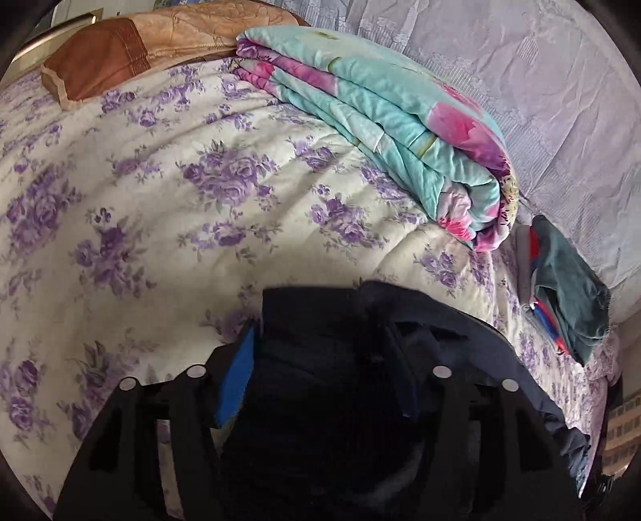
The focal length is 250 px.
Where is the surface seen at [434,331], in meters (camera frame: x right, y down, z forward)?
(0.071, 0.042, 0.135)

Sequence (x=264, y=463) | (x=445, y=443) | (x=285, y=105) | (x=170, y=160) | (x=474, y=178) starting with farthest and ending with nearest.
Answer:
1. (x=285, y=105)
2. (x=474, y=178)
3. (x=170, y=160)
4. (x=264, y=463)
5. (x=445, y=443)

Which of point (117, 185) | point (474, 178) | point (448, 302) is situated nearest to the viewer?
point (117, 185)

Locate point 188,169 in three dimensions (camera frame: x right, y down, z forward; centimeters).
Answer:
(-8.9, -6.4, 14.4)

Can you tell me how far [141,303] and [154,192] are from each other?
0.233 ft

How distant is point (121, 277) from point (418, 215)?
246 mm

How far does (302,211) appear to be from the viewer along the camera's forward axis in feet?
0.55

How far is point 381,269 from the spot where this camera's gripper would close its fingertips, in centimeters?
6.8

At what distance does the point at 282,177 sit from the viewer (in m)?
0.17

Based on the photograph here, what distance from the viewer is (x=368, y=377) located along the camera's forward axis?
113mm

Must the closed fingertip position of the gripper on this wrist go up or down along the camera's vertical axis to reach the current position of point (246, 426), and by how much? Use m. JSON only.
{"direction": "down", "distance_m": 0.040}

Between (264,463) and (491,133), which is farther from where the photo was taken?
(491,133)

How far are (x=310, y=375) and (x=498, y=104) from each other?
653 mm

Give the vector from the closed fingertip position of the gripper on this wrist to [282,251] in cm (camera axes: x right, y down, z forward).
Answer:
(-2.1, -4.2, 1.5)

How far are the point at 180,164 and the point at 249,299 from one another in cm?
10.7

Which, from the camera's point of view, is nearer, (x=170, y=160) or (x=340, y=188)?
(x=170, y=160)

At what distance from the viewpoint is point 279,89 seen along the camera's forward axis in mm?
249

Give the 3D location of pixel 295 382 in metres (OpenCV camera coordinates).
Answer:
(-0.011, 0.058, 0.109)

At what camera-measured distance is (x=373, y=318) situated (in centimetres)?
12.9

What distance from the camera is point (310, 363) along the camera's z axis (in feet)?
0.38

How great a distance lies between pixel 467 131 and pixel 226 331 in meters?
0.26

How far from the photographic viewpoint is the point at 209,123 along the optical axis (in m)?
0.17

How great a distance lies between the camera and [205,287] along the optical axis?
11.7 cm

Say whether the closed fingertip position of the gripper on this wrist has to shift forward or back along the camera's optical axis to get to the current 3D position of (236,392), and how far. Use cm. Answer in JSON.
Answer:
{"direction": "back", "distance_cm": 5.6}

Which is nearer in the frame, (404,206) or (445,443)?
(445,443)

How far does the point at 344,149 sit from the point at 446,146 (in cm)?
10.6

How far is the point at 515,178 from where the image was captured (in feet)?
0.60
